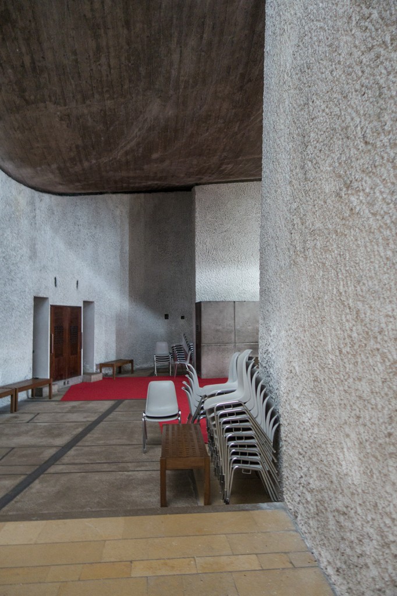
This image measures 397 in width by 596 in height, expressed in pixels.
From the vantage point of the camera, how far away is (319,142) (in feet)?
6.18

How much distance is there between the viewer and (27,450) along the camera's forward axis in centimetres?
446

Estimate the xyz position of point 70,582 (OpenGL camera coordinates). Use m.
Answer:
(-0.52, -1.16, -1.72)

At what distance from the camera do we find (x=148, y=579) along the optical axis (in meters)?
1.74

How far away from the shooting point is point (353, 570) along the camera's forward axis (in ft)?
4.94

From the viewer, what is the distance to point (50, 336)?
27.0 ft

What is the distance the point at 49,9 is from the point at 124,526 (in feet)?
15.2

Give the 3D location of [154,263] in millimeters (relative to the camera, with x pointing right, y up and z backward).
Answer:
(-1250, 969, -11961)

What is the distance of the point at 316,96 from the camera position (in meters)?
1.94

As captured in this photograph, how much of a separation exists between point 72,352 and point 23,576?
763cm

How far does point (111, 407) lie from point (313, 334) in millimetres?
5284

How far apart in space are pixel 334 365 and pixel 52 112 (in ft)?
16.8

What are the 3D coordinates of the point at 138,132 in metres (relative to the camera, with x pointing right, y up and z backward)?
(-0.87, 2.39, -6.09)

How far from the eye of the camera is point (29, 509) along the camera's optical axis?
303 centimetres

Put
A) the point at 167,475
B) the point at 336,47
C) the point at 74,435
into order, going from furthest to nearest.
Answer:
1. the point at 74,435
2. the point at 167,475
3. the point at 336,47

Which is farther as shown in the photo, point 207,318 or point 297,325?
point 207,318

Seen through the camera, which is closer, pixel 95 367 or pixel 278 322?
pixel 278 322

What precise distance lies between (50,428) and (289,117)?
183 inches

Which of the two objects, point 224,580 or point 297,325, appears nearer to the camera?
point 224,580

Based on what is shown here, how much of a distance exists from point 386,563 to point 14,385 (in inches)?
258

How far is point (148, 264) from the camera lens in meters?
11.9

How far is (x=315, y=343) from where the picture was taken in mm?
1982

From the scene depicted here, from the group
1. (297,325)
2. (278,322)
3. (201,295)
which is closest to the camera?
(297,325)
